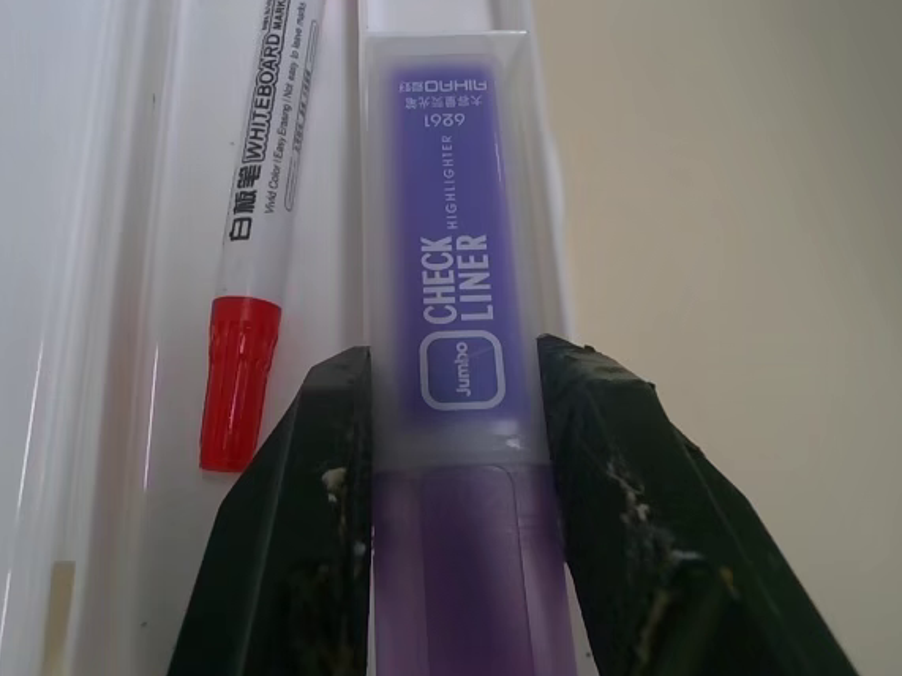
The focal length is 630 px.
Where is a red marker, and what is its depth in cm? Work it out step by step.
Pixel: (263, 201)
Opposite edges: (231, 195), (295, 203)
Apparent size = sqrt((295 - 231)**2 + (203 - 195)**2) = 64 px
Actual size ~ 1.3 cm
Distance from the camera = focal length * actual size / apparent size = 630 * 1.3 / 64 = 12.8 cm
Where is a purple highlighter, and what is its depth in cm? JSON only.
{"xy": [473, 612], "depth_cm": 8.0}
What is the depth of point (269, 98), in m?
0.134
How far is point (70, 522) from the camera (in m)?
0.105
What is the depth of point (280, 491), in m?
0.065
